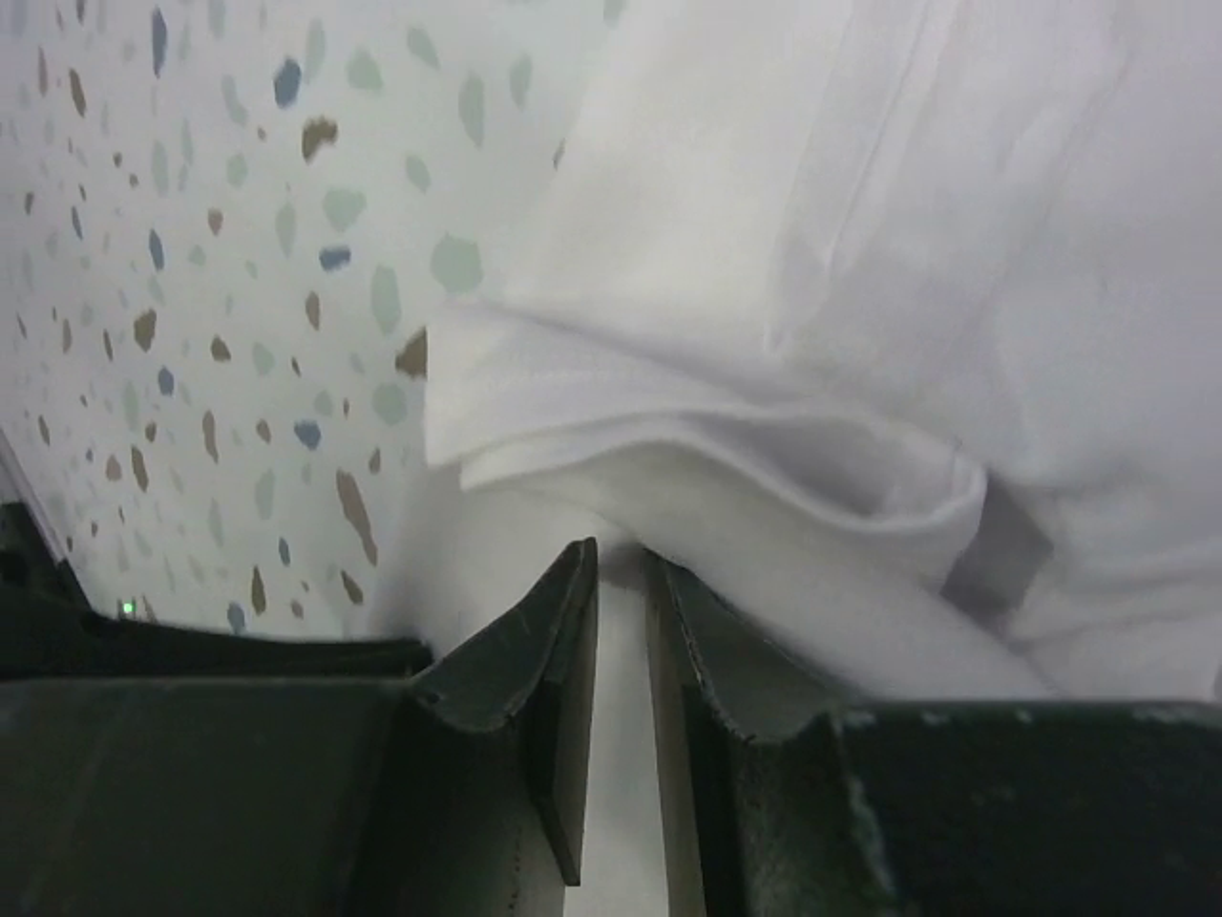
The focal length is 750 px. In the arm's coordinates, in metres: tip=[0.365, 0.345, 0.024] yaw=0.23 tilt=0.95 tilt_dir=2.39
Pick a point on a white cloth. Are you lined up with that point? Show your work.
White cloth: at (863, 253)
Spot straight below the gripper: (643, 553)
Offset right in the image ≈ 0.044 m
Offset up in the image ≈ 0.056 m
Image right, in the arm's axes = (cos(yaw), sin(yaw)) = (cos(0.23), sin(0.23)) = (0.974, 0.228)
Image up, in the arm's axes = (-sin(yaw), cos(yaw)) = (-0.228, 0.974)
Move = offset right · image right + offset up · image up = 0.044 · (0.974, 0.228) + 0.056 · (-0.228, 0.974) = (0.030, 0.065) m
Target = tip + move = (0.365, 0.345) + (0.030, 0.065) = (0.395, 0.410) m
Distance to move = √(0.030² + 0.065²) = 0.072 m
Lined up (within 0.02 m)? 0.072 ≥ 0.02, so no
